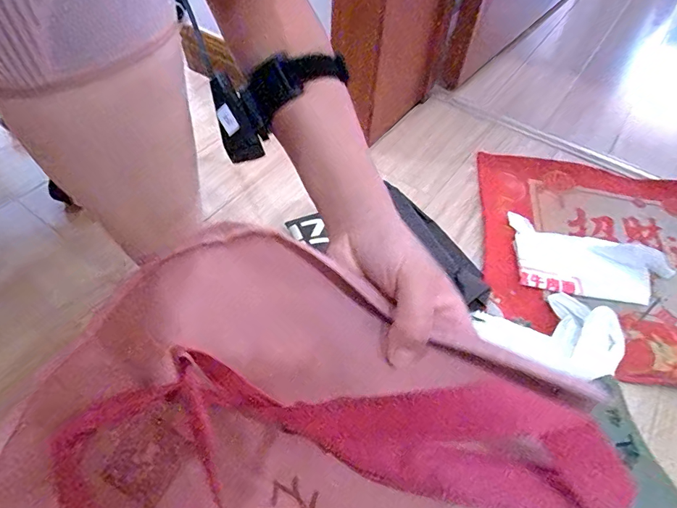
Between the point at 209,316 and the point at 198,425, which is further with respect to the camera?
the point at 209,316

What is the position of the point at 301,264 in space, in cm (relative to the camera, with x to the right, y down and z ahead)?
(-2.5, 0.7, 28.9)

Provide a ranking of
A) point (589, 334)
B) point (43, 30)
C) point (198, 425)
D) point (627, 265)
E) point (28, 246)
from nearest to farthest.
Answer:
1. point (43, 30)
2. point (198, 425)
3. point (589, 334)
4. point (627, 265)
5. point (28, 246)

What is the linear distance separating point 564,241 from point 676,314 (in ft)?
0.546

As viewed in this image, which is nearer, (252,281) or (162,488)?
(162,488)

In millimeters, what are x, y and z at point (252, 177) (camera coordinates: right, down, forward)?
(-137, -122, 673)

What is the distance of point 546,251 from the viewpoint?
1.992 ft

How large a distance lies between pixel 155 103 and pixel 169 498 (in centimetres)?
23.0

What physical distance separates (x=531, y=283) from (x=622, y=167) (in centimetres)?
37.1

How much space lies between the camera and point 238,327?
301 millimetres

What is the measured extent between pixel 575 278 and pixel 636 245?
0.103 m

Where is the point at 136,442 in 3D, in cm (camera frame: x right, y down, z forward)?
(-11.5, 10.7, 24.3)

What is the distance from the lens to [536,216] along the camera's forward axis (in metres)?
0.673

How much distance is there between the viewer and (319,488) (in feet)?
0.742

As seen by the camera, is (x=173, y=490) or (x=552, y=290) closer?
(x=173, y=490)

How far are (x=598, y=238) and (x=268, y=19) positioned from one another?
1.876ft

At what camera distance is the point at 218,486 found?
225 millimetres

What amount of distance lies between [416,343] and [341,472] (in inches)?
3.30

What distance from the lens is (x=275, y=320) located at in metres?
0.299

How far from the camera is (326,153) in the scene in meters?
0.320

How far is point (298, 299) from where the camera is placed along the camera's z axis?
0.294m

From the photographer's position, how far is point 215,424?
25.0 centimetres

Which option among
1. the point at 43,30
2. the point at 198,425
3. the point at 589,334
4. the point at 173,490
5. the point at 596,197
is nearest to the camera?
the point at 43,30
